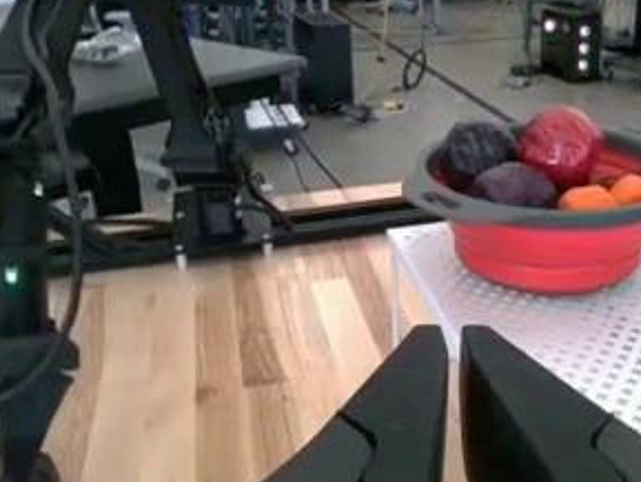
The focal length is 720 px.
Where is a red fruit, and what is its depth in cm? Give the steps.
Location: (564, 141)
Edges: (530, 120), (592, 167)
Size in the image = √((592 − 530)² + (167 − 120)²) = 78 px
Actual size ≈ 5.6 cm
Distance = focal length × actual size ÷ size in the image = 720 × 5.6 ÷ 78 = 51.7 cm
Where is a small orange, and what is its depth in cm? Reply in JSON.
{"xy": [633, 192], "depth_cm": 49.7}
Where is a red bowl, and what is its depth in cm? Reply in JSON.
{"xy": [533, 249], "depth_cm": 47.9}
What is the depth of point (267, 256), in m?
0.907
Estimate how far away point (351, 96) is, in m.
4.709
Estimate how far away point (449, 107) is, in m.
4.615
